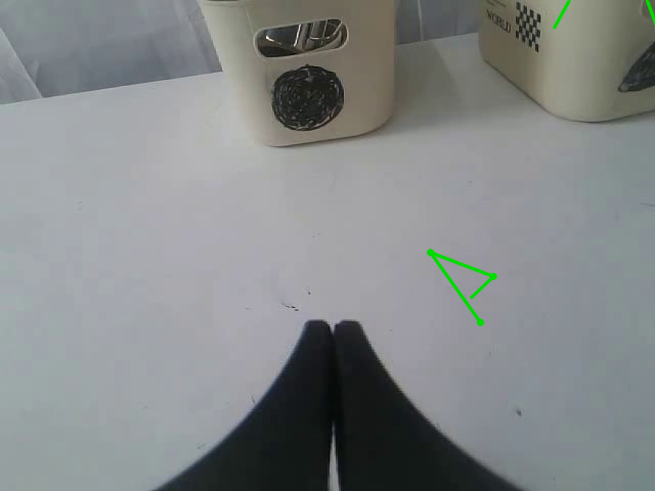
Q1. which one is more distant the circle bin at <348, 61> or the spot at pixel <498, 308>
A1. The circle bin at <348, 61>.

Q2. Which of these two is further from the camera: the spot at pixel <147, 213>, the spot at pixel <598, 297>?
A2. The spot at pixel <147, 213>.

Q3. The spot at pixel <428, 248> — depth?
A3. 36.0 centimetres.

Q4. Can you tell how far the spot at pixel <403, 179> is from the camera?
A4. 43.6 centimetres.

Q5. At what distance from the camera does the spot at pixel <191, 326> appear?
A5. 32.9 centimetres.

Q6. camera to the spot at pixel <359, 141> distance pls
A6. 49.9 centimetres.

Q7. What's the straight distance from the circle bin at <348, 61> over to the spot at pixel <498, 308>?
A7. 24.9 centimetres.

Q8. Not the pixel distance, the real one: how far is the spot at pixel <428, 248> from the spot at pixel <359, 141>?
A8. 17.5 centimetres.

